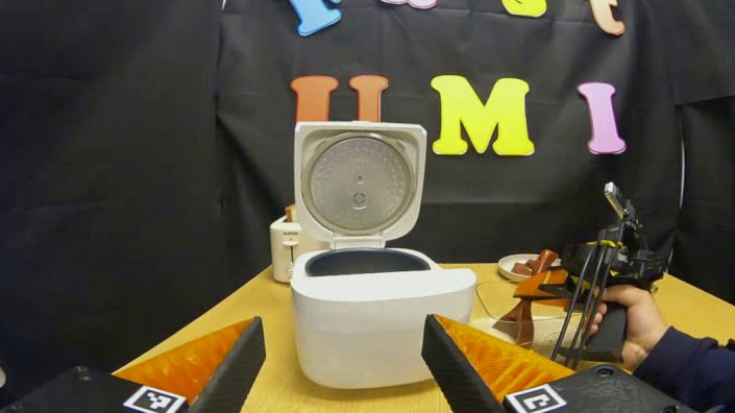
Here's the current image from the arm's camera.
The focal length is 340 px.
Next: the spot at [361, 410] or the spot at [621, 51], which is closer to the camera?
the spot at [361, 410]

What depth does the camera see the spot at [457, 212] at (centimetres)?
97.7 centimeters

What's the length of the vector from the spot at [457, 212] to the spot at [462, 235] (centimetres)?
8.2 centimeters

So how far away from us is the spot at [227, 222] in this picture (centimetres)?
99.3 centimeters

